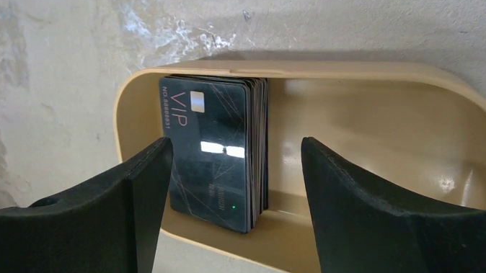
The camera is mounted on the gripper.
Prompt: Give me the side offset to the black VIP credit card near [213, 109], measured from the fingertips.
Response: left by 0.5 inches

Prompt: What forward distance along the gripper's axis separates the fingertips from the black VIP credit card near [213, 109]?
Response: 0.8 inches

